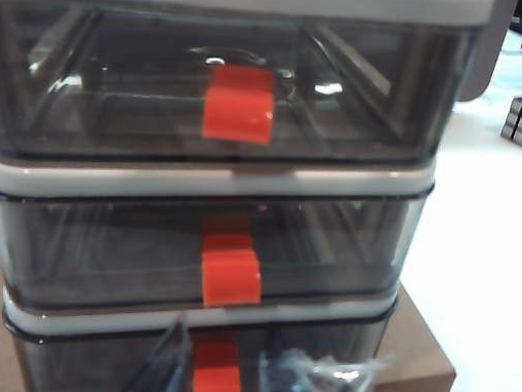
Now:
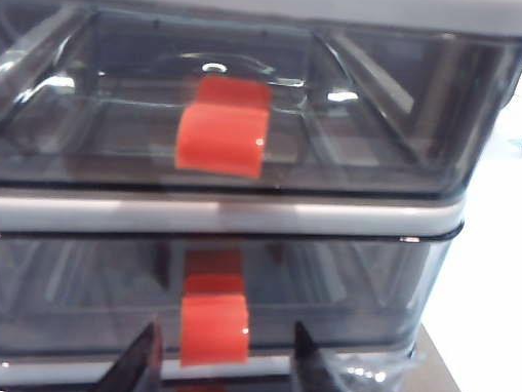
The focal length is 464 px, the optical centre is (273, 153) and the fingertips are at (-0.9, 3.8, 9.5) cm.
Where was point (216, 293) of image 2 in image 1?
[230, 248]
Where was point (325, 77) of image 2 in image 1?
[312, 68]
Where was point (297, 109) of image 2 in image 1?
[287, 100]
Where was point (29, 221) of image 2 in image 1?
[67, 187]
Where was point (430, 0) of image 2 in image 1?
out of view
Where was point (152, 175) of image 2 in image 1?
[170, 148]
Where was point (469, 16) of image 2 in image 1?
[432, 10]
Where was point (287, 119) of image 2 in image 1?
[280, 108]
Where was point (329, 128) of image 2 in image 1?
[319, 110]
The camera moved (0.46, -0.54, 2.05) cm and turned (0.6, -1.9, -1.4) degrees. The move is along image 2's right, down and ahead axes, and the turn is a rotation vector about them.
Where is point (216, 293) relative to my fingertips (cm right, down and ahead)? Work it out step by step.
Match in image 1: (230, 248)
Lens distortion: small
With the camera's turn undone = (230, 248) rotated by (-0.6, 1.9, 1.4) degrees = (243, 252)
Parallax in y = 252 - 293 = -41 px
Pixels from centre = 252 - 153 = 99 px
Depth = (focal length · move down - pixels from centre · move ahead) / parallax = (464 · (-0.54) - 99 · 2.05) / (-41) = (-250.56 - 202.95) / (-41) = -453.51 / (-41) = 11.1 cm
Right of the camera = (x - centre x) · depth / focal length = (216 - 273) · 11.1 / 464 = -1.4 cm
Down from the camera = (y - centre y) · depth / focal length = (293 - 153) · 11.1 / 464 = 3.3 cm
Offset = (right, down, depth) - fingertips = (-1.4, 3.3, 11.1) - (-0.9, 3.8, 9.5) = (-0.5, -0.5, 1.6) cm
Between the fingers? no
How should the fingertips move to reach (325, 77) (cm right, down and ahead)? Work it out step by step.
Match in image 1: (312, 68)
Lens distortion: small
With the camera's turn undone = (312, 68) rotated by (-0.6, 1.9, 1.4) degrees = (329, 74)
Parallax in x = 329 - 325 = 4 px, too small to triangulate
Depth ≈ 10.0 cm
Right of the camera = (x - centre x) · depth / focal length = (325 - 273) · 10.0 / 464 = 1.1 cm
Down from the camera = (y - centre y) · depth / focal length = (77 - 153) · 10.0 / 464 = -1.6 cm
Offset = (right, down, depth) - fingertips = (1.1, -1.6, 10.0) - (-0.9, 3.8, 9.5) = (2.0, -5.4, 0.5) cm
Between the fingers? no
